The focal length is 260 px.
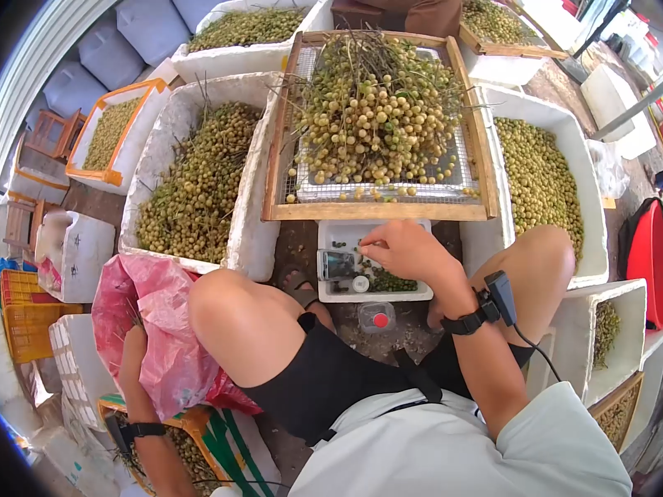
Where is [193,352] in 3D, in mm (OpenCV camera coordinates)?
(-258, 191, 391)

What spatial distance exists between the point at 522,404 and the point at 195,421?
67.4 centimetres

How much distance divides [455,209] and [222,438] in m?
0.788

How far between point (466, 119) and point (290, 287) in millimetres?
663

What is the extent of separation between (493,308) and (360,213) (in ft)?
0.920

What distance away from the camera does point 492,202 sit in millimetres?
430

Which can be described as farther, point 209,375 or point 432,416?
point 209,375

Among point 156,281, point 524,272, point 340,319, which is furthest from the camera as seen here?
point 340,319

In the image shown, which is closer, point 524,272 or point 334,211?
point 524,272

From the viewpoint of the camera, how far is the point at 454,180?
0.472m

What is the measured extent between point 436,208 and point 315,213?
0.226 metres

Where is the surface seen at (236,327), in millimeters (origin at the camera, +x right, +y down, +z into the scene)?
(-116, 96, 283)

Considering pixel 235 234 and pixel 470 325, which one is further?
pixel 235 234

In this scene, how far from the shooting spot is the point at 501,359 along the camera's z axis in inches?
9.76

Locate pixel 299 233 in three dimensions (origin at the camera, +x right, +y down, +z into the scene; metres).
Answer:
(-0.104, -0.048, 0.807)

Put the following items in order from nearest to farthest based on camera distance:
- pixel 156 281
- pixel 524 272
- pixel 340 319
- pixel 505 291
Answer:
pixel 505 291 → pixel 524 272 → pixel 156 281 → pixel 340 319

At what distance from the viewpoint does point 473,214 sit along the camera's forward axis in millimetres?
437

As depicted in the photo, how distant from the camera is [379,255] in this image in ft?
1.131

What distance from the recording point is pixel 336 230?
78.8 cm

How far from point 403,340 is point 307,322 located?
17.83 inches

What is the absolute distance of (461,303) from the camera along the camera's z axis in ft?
0.895

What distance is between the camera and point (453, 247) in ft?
2.473

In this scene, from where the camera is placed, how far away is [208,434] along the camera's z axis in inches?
17.82
